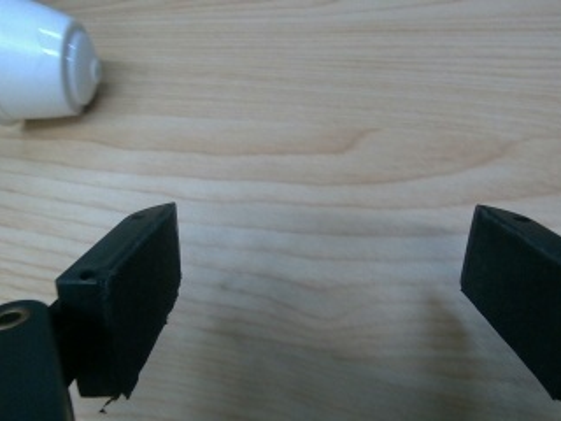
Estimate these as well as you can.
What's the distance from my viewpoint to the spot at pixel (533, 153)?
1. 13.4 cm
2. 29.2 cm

1

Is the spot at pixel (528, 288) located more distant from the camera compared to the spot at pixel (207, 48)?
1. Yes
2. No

2

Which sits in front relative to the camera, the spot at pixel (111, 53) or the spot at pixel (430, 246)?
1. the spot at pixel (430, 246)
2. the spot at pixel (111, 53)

1

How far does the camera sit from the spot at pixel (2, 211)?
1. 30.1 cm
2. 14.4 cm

2

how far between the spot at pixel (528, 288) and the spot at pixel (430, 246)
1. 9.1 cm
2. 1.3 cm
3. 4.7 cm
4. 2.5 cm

3

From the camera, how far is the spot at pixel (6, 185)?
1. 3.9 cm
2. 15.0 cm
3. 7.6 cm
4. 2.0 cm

2

